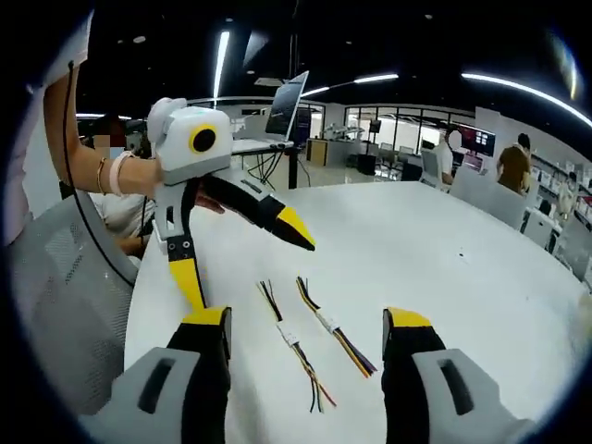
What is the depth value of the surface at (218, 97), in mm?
4402
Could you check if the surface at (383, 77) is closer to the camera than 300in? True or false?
true
